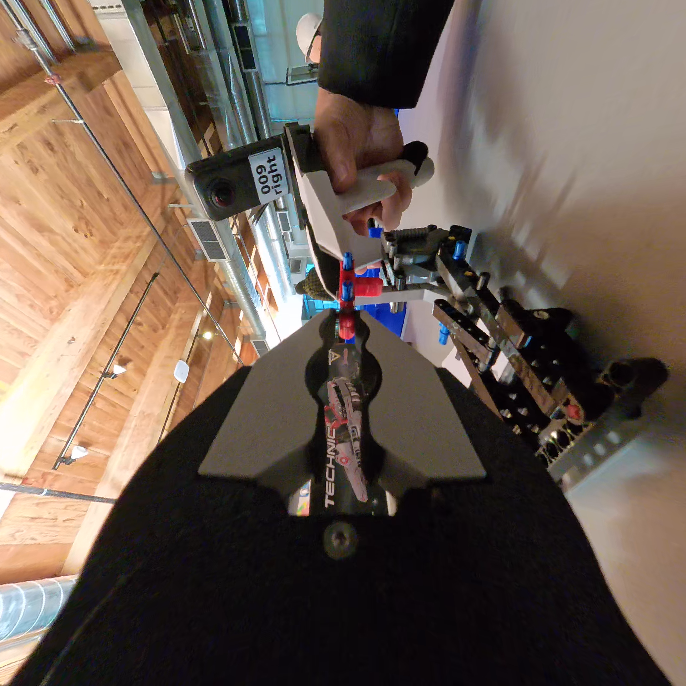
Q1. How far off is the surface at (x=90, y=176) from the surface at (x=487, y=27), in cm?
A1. Looks like 407cm.

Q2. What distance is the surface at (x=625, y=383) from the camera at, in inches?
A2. That's 3in.

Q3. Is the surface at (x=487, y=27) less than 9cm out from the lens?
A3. no

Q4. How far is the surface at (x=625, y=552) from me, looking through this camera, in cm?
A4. 9cm, roughly.

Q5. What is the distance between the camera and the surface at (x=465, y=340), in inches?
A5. It's roughly 6in from the lens.

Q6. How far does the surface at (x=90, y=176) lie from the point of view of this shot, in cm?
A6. 290cm.

